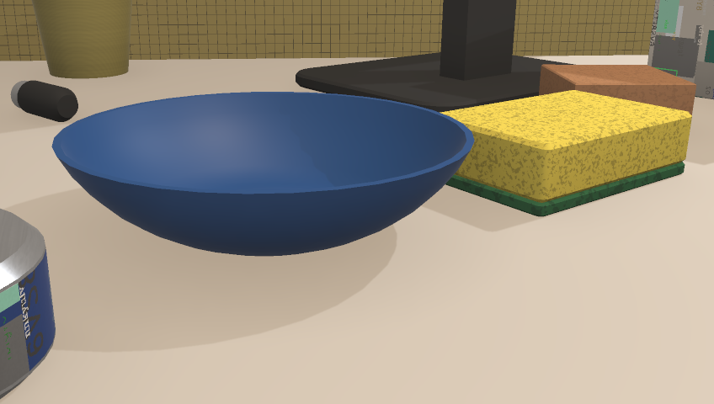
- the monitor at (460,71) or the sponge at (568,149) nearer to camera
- the sponge
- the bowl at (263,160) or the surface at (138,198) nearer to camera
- the surface at (138,198)
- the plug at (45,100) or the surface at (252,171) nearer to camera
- the surface at (252,171)
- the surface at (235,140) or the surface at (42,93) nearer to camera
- the surface at (235,140)
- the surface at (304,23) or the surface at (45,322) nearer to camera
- the surface at (45,322)
